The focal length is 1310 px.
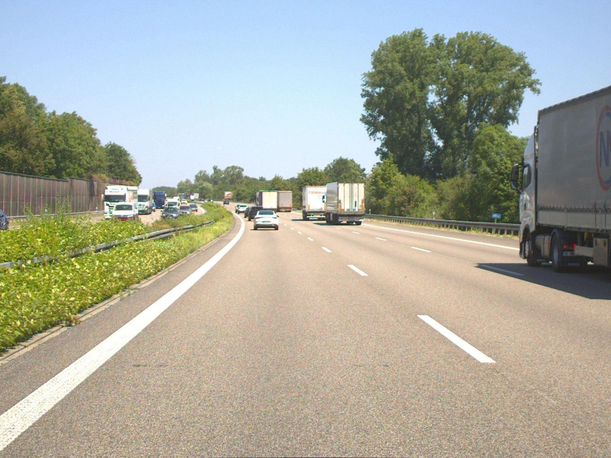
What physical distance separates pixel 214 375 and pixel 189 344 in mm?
2963

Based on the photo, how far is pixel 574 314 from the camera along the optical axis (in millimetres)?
19365

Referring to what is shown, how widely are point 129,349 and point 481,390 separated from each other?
469 cm

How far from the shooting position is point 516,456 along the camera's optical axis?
26.9 feet

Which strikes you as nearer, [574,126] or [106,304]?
[106,304]

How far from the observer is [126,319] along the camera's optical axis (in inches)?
723

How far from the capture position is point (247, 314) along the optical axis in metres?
19.3

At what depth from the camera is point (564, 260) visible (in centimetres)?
3326

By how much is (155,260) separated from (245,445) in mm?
22378

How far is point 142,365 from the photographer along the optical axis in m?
12.9

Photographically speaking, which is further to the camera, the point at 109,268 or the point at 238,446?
the point at 109,268

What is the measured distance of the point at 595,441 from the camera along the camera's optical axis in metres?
8.72

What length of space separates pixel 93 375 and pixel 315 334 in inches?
181

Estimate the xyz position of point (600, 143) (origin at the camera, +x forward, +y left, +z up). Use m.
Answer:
(29.01, -6.54, 1.88)

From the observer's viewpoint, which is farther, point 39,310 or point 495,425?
point 39,310

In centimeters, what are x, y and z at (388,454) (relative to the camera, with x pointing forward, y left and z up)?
(835, -53, -143)

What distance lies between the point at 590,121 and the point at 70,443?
76.0 ft

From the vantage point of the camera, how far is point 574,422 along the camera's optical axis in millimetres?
9526

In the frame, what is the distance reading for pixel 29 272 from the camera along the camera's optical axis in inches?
727

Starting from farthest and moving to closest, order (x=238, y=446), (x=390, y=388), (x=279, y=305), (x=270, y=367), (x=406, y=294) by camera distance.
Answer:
(x=406, y=294) → (x=279, y=305) → (x=270, y=367) → (x=390, y=388) → (x=238, y=446)

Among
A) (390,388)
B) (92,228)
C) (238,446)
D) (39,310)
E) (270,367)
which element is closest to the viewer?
(238,446)

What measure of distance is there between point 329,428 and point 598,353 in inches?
225

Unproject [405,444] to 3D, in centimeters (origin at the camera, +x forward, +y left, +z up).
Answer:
(860, -66, -140)
